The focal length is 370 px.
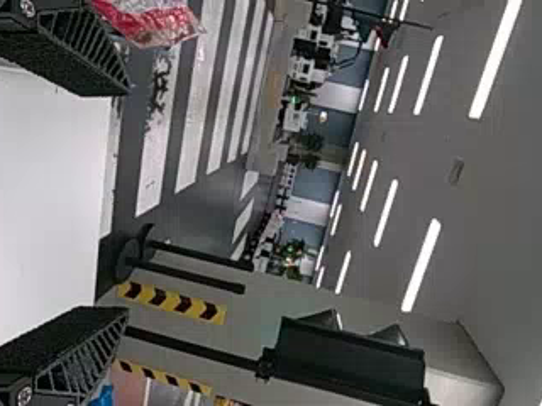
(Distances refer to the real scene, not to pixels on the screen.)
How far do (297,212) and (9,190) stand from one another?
15.26m

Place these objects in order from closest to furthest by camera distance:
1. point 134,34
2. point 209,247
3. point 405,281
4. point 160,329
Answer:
point 134,34 → point 160,329 → point 405,281 → point 209,247

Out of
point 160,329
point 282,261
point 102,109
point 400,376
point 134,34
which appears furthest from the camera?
point 282,261

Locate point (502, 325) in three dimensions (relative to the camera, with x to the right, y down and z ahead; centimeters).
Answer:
(162.5, 86.5, 258.0)

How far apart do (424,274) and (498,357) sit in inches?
65.98

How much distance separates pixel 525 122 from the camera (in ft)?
9.54

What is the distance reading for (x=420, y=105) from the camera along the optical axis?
5.98 metres

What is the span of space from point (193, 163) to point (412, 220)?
310.8 centimetres

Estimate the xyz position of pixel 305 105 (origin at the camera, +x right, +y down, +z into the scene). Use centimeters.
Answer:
(90.3, -255.0, 959.6)

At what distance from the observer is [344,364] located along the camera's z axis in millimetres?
1774

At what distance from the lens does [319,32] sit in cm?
862.6

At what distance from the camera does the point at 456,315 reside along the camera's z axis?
3238mm

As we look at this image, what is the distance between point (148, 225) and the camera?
291.3cm

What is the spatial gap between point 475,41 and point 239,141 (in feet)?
10.97

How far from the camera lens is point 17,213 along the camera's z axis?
492mm

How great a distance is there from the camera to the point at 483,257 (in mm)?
3033

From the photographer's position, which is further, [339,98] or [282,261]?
[339,98]

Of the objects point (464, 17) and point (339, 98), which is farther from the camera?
point (339, 98)

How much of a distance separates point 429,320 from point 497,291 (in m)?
0.59

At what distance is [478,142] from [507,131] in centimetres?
49.3

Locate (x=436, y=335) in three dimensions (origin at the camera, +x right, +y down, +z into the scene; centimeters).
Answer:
(128.8, 104.0, 286.8)

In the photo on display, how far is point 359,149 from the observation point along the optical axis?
1174.0cm

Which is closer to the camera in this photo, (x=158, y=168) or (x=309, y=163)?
(x=158, y=168)
